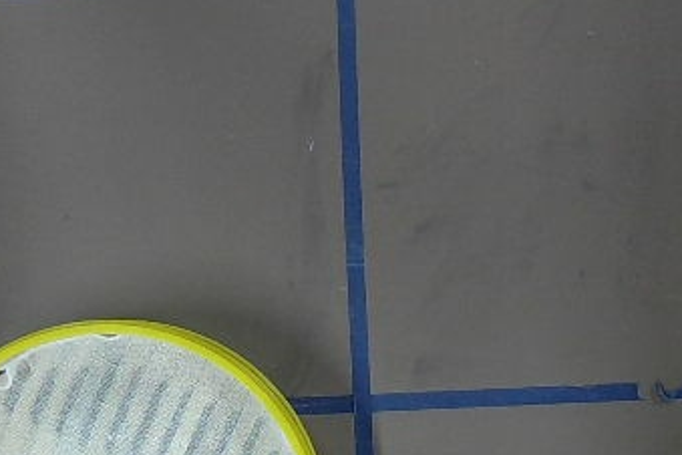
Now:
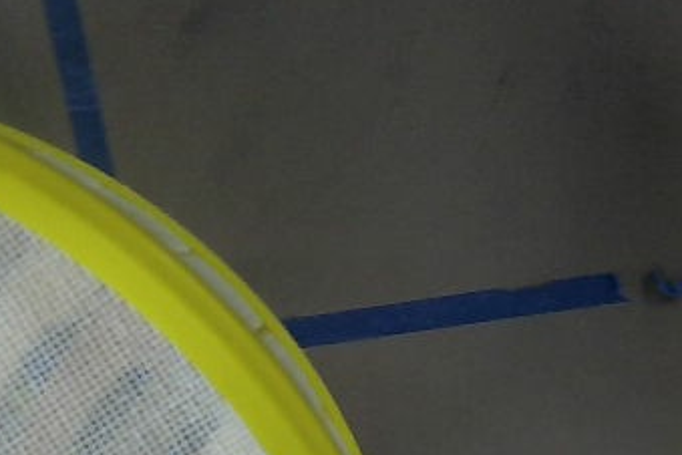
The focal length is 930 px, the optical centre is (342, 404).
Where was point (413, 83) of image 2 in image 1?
[533, 271]
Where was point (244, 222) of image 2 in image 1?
[433, 334]
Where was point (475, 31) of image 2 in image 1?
[568, 248]
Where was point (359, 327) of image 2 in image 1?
[490, 399]
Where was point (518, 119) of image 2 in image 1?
[587, 295]
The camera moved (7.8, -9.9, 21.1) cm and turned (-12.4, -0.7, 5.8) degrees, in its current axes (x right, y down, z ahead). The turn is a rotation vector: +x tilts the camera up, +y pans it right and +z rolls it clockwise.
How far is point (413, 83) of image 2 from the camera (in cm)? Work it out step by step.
Match in image 1: (533, 271)
Lens distortion: small
Corrected for the turn = (533, 271) rotated by (12.4, 0.7, -5.8) degrees = (531, 34)
Shift in x = 531 - 413 = 118 px
Pixels from centre = 531 - 342 = 189 px
Depth = (focal length * move right - pixels from centre * move ahead) / shift = (930 * 7.8 - 189 * 21.1) / 118 = (7254 - 3987.9) / 118 = 3266.1 / 118 = 27.7 cm
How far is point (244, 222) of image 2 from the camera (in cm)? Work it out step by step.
Match in image 1: (433, 334)
Lens distortion: small
Corrected for the turn = (433, 334) rotated by (12.4, 0.7, -5.8) degrees = (430, 115)
Shift in x = 430 - 244 = 186 px
Pixels from centre = 430 - 342 = 88 px
Depth = (focal length * move right - pixels from centre * move ahead) / shift = (930 * 7.8 - 88 * 21.1) / 186 = (7254 - 1856.8) / 186 = 5397.2 / 186 = 29.0 cm
